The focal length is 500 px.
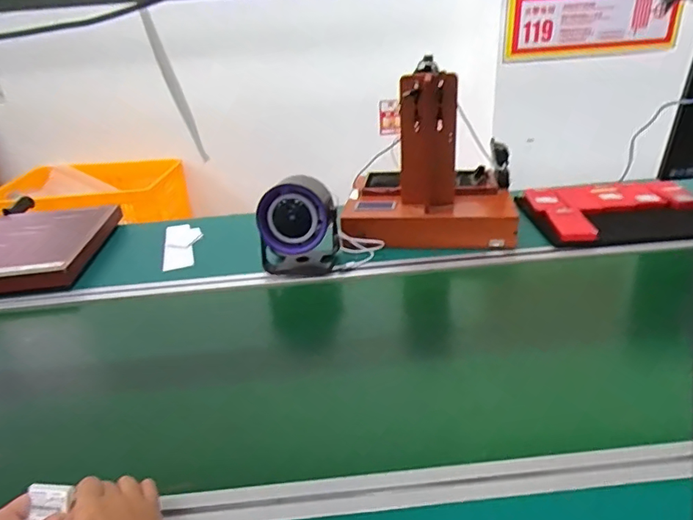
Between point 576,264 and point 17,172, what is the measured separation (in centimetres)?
255.5

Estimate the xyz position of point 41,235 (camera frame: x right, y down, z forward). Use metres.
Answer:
(-0.683, -0.055, 1.119)

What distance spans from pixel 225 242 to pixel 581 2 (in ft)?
4.650

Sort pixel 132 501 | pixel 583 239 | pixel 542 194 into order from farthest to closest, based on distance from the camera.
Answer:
pixel 542 194 → pixel 583 239 → pixel 132 501

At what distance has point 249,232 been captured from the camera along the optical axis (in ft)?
3.563

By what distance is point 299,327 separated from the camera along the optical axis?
878 millimetres

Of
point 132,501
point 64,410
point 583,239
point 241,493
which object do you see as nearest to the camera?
point 132,501

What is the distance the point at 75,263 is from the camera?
2.963ft

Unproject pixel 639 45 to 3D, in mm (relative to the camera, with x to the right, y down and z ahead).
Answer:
(970, -710, 1653)

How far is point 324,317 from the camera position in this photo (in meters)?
0.892

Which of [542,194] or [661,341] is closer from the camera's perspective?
[661,341]

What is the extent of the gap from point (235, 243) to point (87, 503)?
2.276 ft

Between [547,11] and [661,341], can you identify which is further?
[547,11]

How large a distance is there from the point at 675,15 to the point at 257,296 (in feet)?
5.519

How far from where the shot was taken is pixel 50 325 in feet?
2.942

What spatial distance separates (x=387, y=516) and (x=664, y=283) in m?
0.709

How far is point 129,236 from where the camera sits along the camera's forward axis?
1.012m

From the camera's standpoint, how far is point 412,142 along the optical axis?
0.885 meters

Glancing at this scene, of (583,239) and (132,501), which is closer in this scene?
(132,501)

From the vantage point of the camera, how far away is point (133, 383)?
2.533 ft

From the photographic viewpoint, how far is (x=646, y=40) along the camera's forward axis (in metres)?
1.676

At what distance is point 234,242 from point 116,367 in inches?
15.38

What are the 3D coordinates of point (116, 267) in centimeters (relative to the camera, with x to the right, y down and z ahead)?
(-42.9, 1.4, 93.3)
